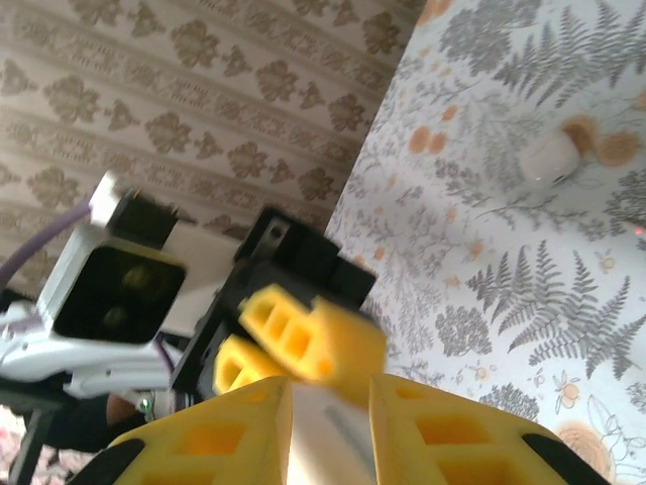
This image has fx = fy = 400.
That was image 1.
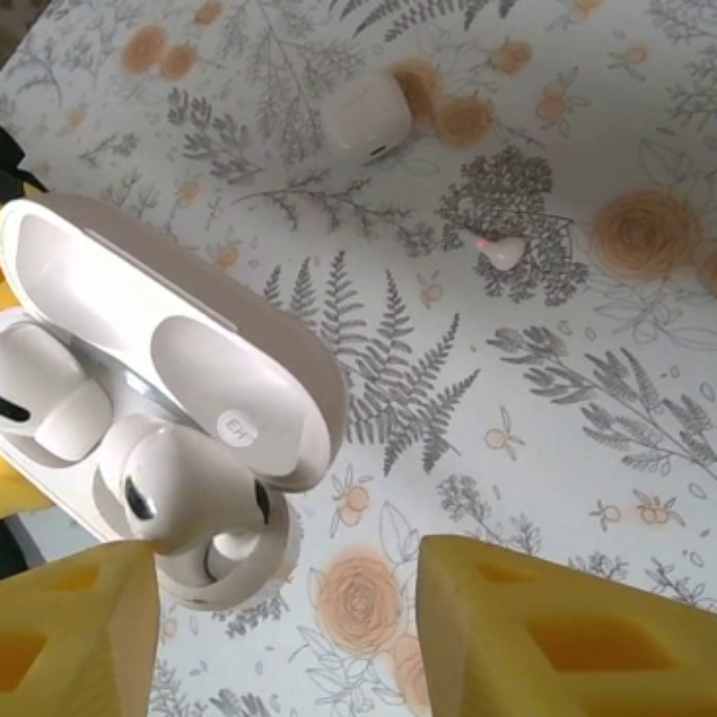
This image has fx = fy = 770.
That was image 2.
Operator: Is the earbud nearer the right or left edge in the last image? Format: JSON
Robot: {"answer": "left"}
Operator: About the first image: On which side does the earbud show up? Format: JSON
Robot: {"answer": "right"}
